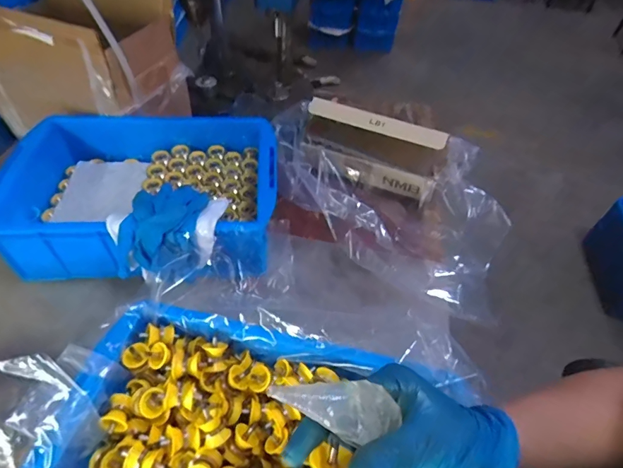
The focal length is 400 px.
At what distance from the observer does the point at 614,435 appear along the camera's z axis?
292mm

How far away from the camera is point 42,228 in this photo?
0.479 m

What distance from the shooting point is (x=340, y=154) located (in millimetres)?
686

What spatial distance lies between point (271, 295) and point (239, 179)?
19.7 cm

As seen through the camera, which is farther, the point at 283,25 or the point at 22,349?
the point at 283,25

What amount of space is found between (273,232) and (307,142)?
0.245m

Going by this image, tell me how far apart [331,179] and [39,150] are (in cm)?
43.6

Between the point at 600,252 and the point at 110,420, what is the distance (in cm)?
131.9

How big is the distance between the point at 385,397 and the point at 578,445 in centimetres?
17.2

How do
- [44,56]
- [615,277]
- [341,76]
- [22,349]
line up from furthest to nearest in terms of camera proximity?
[341,76], [615,277], [44,56], [22,349]

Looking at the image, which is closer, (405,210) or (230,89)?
(405,210)

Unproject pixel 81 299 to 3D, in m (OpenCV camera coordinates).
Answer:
(-0.306, 0.087, 0.533)

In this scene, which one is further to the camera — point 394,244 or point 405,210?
point 405,210

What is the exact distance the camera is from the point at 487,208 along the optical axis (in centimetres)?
58.3

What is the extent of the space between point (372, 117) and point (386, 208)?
0.492 ft

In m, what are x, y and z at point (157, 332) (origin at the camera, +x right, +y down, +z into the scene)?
(-0.154, 0.099, 0.400)

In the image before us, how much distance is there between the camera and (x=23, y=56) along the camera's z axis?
0.589 meters

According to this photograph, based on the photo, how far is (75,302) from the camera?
0.530 metres

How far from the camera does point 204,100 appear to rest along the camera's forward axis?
80.8 centimetres

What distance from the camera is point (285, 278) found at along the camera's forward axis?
514mm

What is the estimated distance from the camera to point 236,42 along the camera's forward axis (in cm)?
170.8

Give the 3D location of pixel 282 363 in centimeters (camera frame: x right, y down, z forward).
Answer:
(-2.9, 12.8, 39.5)

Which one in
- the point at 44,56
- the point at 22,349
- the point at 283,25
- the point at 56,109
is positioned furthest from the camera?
the point at 283,25
